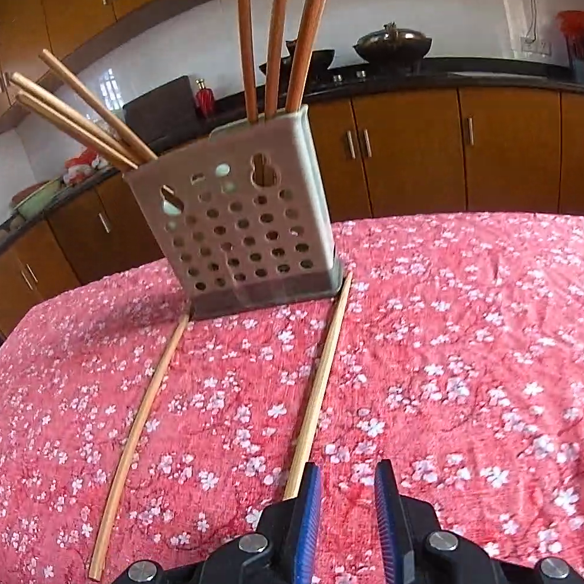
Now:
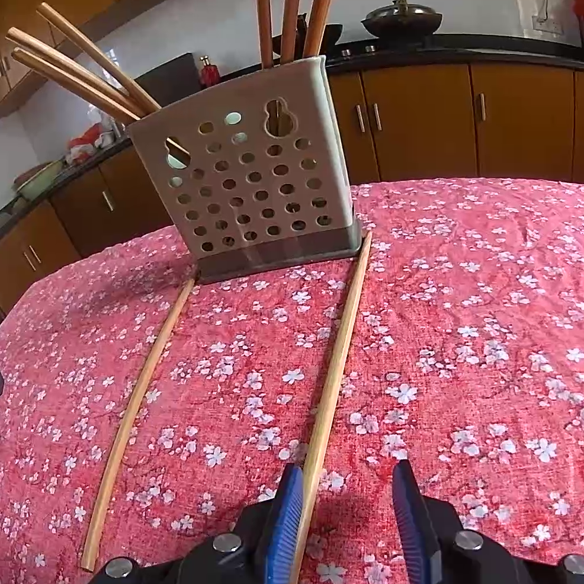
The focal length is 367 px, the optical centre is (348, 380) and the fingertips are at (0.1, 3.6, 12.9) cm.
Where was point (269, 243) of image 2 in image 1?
[256, 284]
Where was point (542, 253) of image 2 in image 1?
[511, 290]
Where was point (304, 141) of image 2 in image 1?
[287, 192]
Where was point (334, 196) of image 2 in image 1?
[315, 241]
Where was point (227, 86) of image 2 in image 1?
[216, 138]
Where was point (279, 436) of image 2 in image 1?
[264, 464]
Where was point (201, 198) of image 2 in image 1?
[194, 242]
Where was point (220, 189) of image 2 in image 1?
[211, 234]
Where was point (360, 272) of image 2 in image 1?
[339, 313]
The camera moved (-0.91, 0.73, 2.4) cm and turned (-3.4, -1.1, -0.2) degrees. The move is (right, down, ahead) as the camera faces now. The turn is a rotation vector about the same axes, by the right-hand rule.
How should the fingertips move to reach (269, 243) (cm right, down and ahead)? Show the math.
Match in image 1: (256, 284)
Lens distortion: too large to triangulate
Depth by eye ≈ 24.5 cm
Right of the camera ≈ -5.6 cm
Down from the camera ≈ -9.8 cm
From the fingertips = (right, down, depth) − fingertips = (-5.6, -9.8, 24.5) − (0.1, 3.6, 12.9) = (-5.7, -13.4, 11.6) cm
Between the fingers? no
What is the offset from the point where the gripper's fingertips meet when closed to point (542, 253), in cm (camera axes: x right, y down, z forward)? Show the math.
Match in image 1: (511, 290)
Lens distortion: too large to triangulate
Depth by eye ≈ 22.1 cm
Right of the camera ≈ 13.7 cm
Down from the camera ≈ -8.9 cm
From the fingertips = (right, down, depth) − fingertips = (13.7, -8.9, 22.1) − (0.1, 3.6, 12.9) = (13.6, -12.5, 9.2) cm
Between the fingers? no
